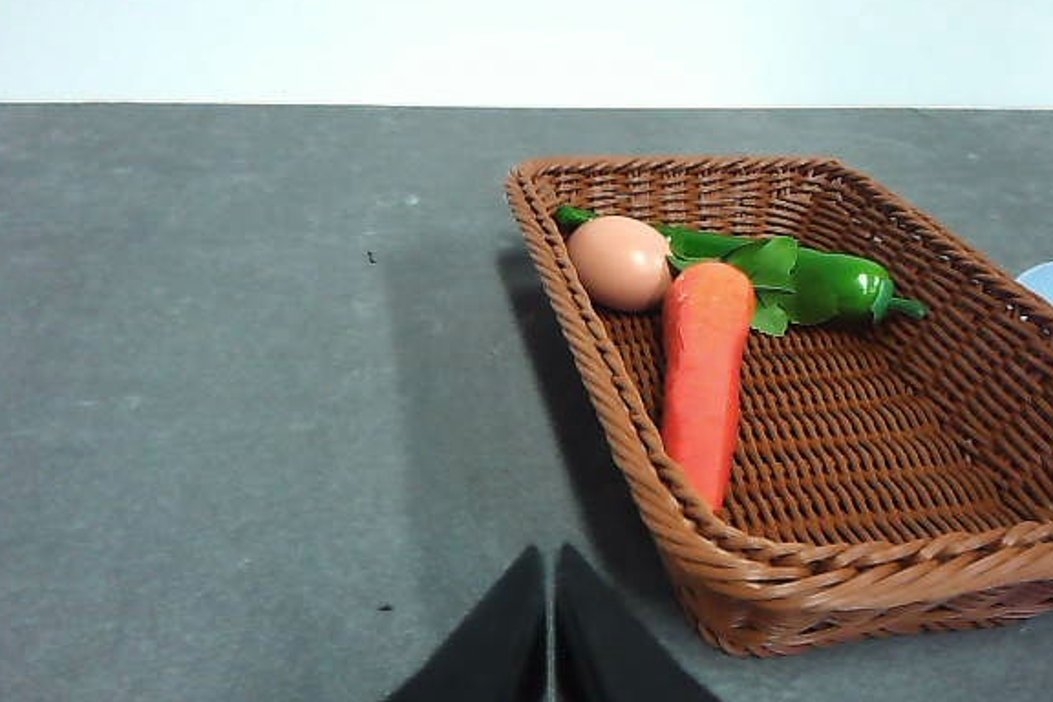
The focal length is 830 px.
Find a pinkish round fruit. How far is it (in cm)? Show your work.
Pixel: (620, 262)
Edges: (602, 216), (647, 307)
Size in pixels = sqrt((647 - 602)^2 + (307 - 216)^2) = 102 px
Physical size ≈ 5.1 cm
Distance from the camera = focal length * physical size / size in pixels = 830 * 5.1 / 102 = 41.5 cm
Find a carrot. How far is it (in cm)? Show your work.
Pixel: (702, 388)
Edges: (664, 380), (740, 390)
Size in pixels = sqrt((740 - 664)^2 + (390 - 380)^2) = 77 px
Physical size ≈ 2.9 cm
Distance from the camera = focal length * physical size / size in pixels = 830 * 2.9 / 77 = 31.3 cm
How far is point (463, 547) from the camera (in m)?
0.287
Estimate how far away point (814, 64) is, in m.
0.759
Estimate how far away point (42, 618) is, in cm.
25.2
